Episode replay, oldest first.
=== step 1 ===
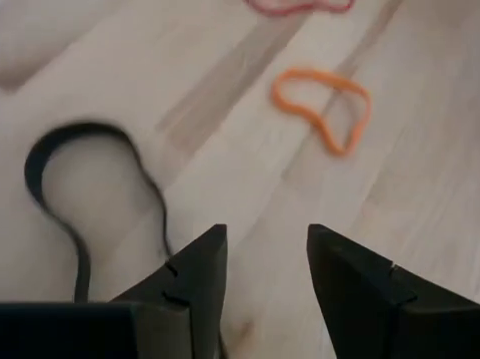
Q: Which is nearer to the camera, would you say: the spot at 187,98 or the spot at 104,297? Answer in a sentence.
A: The spot at 104,297 is the nearer one.
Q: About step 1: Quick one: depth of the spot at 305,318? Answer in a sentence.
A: I'd estimate 0.160 m.
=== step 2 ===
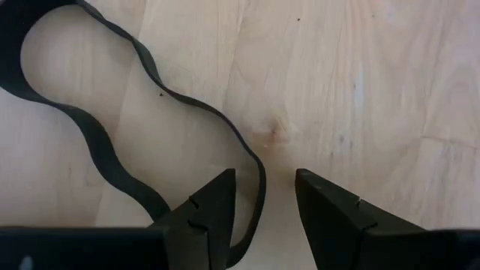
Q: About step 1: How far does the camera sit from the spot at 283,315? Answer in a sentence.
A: Its depth is about 0.159 m.
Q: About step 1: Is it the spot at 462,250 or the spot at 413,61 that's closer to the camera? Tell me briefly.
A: the spot at 462,250
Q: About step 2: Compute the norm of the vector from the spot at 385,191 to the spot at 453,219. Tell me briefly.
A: 0.033 m
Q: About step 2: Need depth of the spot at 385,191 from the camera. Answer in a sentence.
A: It's 0.111 m away.
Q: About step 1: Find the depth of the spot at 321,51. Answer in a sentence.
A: I'd estimate 0.220 m.
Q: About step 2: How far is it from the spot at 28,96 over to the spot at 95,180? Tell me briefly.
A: Around 0.051 m, point to point.
